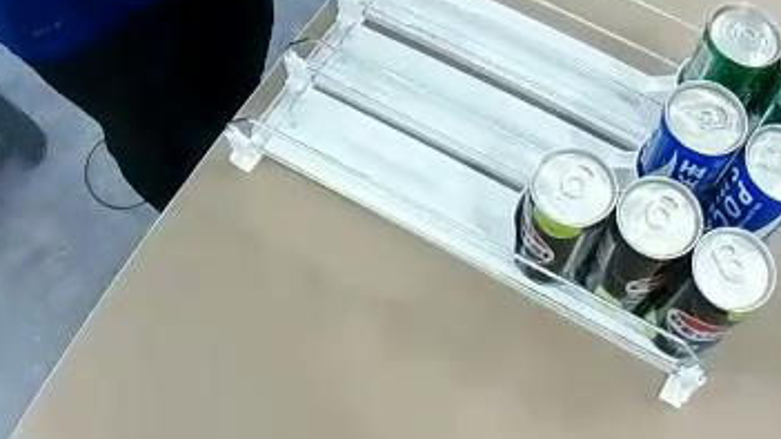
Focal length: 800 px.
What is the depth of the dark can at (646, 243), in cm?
46.0
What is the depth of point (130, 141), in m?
0.92
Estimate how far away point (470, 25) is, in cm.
62.9
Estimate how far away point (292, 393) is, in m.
0.54
